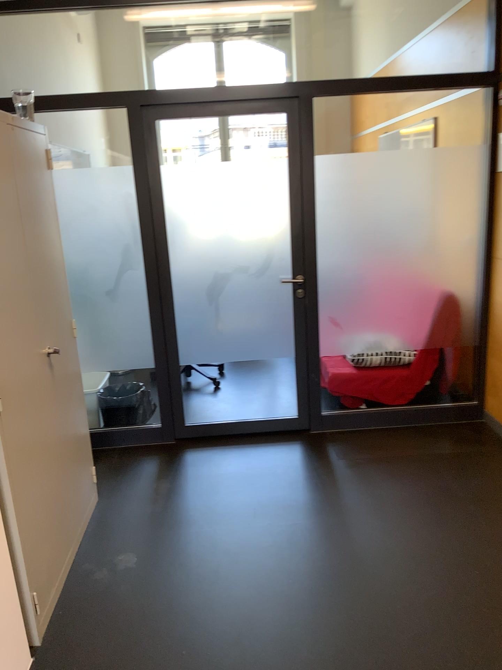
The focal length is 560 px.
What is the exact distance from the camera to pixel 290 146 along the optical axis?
3.24 meters

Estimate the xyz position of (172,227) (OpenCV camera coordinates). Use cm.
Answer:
(-47, -61, 337)

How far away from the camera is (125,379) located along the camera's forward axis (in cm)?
384

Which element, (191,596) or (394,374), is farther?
(394,374)

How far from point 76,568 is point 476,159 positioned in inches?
122

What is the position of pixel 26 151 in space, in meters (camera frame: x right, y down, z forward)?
(-0.88, -0.69, 2.19)

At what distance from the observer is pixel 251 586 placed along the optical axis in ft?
7.40

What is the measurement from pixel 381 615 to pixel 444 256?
2184 mm

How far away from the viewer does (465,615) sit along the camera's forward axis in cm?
205

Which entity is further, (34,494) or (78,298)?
(78,298)

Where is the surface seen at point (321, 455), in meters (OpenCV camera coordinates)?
(0.43, 0.77, 3.35)

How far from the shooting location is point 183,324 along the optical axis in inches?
139

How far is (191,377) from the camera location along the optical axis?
11.8ft

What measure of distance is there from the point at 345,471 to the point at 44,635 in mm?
1719

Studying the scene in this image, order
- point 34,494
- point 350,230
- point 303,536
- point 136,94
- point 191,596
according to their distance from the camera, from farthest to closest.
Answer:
point 350,230
point 136,94
point 303,536
point 191,596
point 34,494

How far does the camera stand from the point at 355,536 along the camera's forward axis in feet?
8.34

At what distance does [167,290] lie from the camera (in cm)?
340

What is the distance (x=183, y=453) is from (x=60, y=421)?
118 centimetres

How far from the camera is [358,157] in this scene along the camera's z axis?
333 cm

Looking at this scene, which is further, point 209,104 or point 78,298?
point 78,298

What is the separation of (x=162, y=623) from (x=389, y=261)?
7.76 ft

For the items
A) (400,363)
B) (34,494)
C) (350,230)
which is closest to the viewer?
(34,494)

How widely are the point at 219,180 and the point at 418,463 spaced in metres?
2.01
